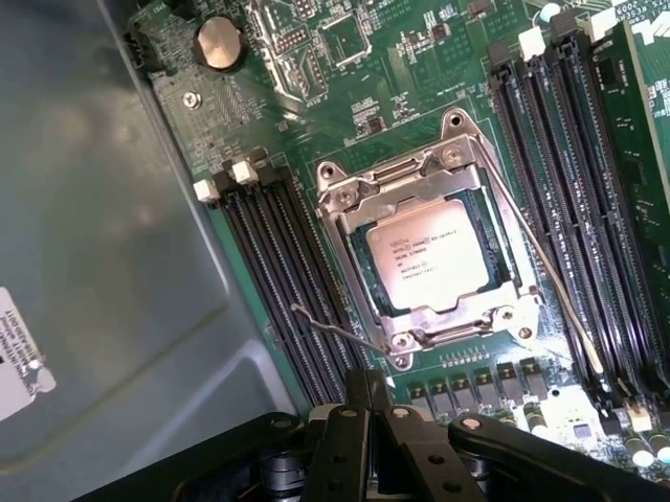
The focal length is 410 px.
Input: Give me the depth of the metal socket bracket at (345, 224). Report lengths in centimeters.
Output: Approximately 17.6 cm.
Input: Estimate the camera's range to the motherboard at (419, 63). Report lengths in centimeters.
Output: Approximately 15.9 cm.
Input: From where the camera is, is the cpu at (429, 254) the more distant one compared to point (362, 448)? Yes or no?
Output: Yes.
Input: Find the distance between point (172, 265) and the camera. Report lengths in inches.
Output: Approximately 6.7 in.
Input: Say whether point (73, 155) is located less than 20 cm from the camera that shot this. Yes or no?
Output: Yes.
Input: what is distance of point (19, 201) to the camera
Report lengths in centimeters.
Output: Approximately 11.8 cm.
